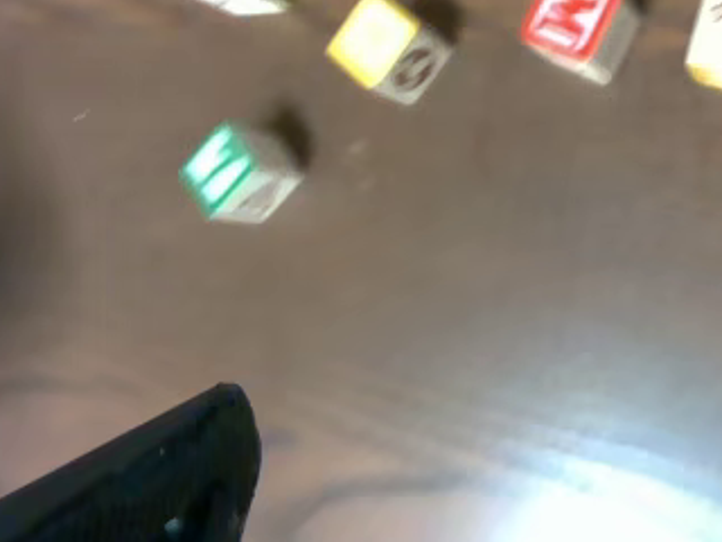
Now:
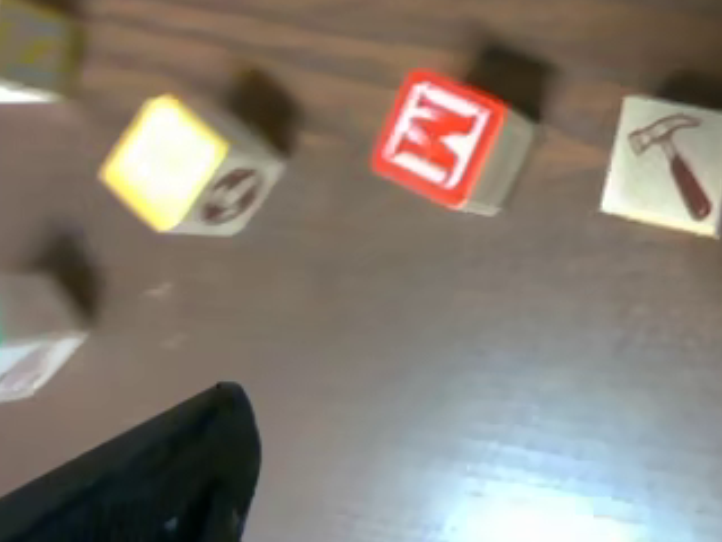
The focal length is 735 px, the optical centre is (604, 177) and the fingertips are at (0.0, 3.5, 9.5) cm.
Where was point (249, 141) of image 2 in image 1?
[428, 31]
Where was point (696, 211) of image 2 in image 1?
out of view
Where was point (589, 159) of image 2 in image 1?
[678, 41]
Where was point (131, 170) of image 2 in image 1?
[349, 44]
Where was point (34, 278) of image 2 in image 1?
[268, 137]
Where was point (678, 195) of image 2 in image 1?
out of view
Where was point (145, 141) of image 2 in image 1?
[360, 22]
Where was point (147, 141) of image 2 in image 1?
[361, 22]
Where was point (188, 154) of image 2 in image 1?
[390, 30]
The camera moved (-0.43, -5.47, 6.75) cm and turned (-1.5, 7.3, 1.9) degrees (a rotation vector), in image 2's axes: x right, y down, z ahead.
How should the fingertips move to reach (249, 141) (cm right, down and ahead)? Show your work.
Same point in image 1: (428, 31)
Lens distortion: small
With the camera's turn undone = (428, 31) rotated by (1.5, -7.3, -1.9) degrees = (319, 12)
Parallax in y = 12 - 141 = -129 px
Pixels from centre = 12 - 177 = -165 px
Depth = (focal length × move down - pixels from centre × move ahead) / parallax = (735 × (-5.47) - (-165) × 6.75) / (-129) = (-4020.45 - (-1113.75)) / (-129) = -2906.7 / (-129) = 22.5 cm
Right of the camera = (x - centre x) × depth / focal length = (249 - 604) × 22.5 / 735 = -10.9 cm
Down from the camera = (y - centre y) × depth / focal length = (141 - 177) × 22.5 / 735 = -1.1 cm
Offset = (right, down, depth) - fingertips = (-10.9, -1.1, 22.5) - (0.0, 3.5, 9.5) = (-10.9, -4.6, 13.0) cm
Between the fingers? no
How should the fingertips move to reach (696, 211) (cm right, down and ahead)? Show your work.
Same point in image 1: out of view, so can't triangulate
Depth by eye ≈ 18.1 cm
Right of the camera = (x - centre x) × depth / focal length = (696 - 604) × 18.1 / 735 = 2.3 cm
Down from the camera = (y - centre y) × depth / focal length = (211 - 177) × 18.1 / 735 = 0.8 cm
Offset = (right, down, depth) - fingertips = (2.3, 0.8, 18.1) - (0.0, 3.5, 9.5) = (2.3, -2.7, 8.6) cm
Between the fingers? no
